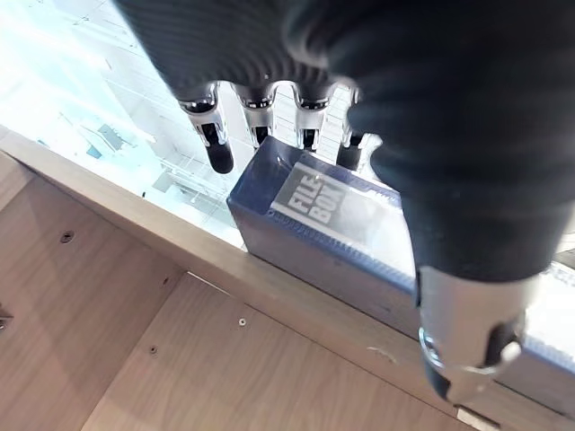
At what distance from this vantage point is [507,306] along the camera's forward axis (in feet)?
0.197

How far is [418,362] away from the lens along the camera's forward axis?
0.154 meters

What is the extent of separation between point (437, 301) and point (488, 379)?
0.100ft

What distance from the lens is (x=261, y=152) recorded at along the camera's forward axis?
13.8 cm

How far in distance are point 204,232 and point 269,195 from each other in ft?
0.213

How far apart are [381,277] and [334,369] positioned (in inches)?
14.36

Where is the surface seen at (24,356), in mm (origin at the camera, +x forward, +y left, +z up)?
(258, 260, -127)

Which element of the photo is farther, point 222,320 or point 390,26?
point 222,320

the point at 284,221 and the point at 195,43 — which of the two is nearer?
the point at 195,43

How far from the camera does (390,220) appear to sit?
4.60 inches

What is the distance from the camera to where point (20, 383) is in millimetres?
264

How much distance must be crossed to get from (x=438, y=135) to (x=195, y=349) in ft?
1.529

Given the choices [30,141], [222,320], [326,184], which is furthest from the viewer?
[222,320]

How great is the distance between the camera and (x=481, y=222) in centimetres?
5.1

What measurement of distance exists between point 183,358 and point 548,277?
45.0 cm

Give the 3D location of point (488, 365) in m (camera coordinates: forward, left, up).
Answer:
(0.071, -0.049, -0.036)

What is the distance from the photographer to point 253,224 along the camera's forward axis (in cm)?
13.3

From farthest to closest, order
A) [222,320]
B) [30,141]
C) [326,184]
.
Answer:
[222,320] → [30,141] → [326,184]

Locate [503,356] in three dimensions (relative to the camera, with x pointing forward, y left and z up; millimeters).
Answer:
(69, -52, -33)

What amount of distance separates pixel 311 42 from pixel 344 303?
0.137 metres

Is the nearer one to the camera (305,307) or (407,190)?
(407,190)

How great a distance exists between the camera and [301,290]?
0.163m

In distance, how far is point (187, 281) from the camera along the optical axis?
1.511 feet
